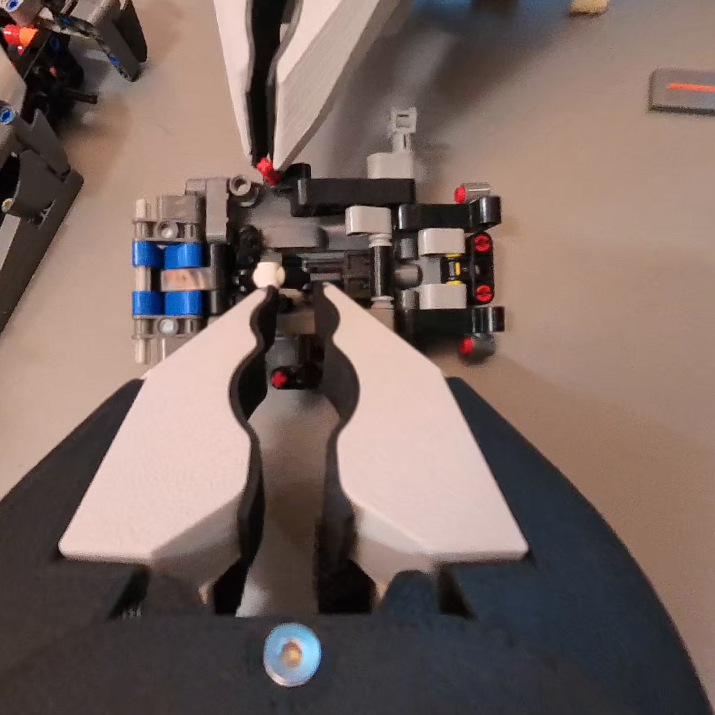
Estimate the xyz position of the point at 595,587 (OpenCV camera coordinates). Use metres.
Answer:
(0.029, 0.029, 0.065)

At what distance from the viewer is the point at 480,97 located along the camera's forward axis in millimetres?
184

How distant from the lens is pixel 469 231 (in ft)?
0.511

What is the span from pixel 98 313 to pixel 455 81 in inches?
6.72

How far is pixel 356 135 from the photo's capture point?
182 millimetres

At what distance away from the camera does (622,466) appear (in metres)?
0.154

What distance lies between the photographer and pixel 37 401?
160 millimetres

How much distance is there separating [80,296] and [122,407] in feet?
0.381

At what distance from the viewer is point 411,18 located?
0.194m

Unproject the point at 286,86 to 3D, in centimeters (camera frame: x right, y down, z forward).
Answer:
(-2.0, -7.3, 11.6)

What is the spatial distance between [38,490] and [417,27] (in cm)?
21.9

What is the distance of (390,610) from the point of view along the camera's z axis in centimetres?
5.9

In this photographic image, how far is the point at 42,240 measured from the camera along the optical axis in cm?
17.0

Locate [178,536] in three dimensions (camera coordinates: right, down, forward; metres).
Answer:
(-0.026, 0.025, 0.063)

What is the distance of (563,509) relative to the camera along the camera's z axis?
7.5 cm
